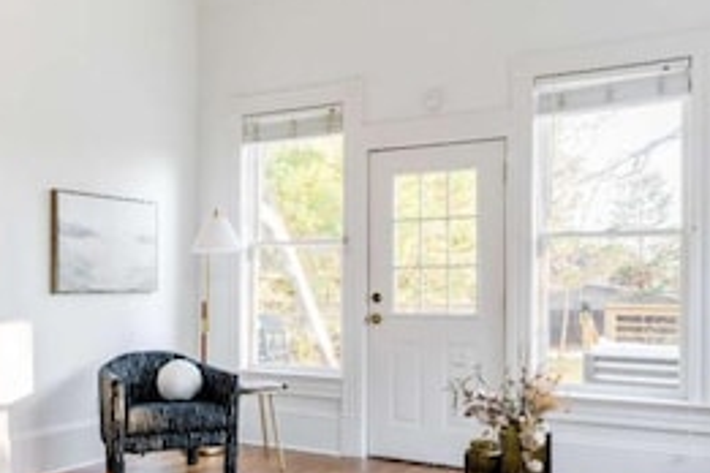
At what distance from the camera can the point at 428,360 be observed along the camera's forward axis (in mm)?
5316

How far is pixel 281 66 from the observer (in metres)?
5.87

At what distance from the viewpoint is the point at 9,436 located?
4507 millimetres

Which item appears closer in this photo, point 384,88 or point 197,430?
point 197,430

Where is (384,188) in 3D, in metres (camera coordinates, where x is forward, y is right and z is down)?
(5.52, 0.17, -0.29)

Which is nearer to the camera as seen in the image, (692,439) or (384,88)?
(692,439)

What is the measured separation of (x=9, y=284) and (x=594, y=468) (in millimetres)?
3473

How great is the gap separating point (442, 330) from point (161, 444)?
187cm

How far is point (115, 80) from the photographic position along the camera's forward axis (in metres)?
5.42

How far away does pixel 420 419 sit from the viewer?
5.32 metres

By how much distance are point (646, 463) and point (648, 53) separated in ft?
7.34

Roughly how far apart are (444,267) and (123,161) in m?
2.19

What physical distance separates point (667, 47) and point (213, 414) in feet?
10.5

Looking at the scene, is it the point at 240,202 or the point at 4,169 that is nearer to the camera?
the point at 4,169

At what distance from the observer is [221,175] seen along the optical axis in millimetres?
6023

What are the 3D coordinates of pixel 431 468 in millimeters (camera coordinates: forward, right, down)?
(5184, 460, 1452)

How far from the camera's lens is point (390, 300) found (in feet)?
17.9

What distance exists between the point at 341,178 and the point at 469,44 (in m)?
1.17

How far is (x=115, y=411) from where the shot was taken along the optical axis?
4.42 metres

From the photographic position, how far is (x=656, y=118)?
192 inches

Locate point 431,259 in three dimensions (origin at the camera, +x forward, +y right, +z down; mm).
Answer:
(5373, 461, 159)
